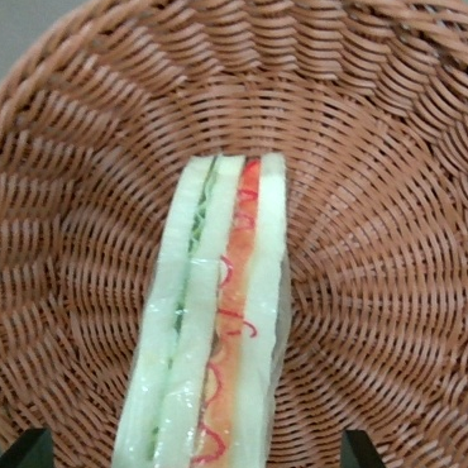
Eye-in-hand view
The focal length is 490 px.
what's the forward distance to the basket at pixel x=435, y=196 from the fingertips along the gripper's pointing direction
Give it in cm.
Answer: 9 cm
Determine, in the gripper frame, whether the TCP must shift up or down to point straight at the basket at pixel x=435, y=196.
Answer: up
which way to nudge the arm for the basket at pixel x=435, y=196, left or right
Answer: right
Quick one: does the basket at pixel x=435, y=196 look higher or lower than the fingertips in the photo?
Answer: higher
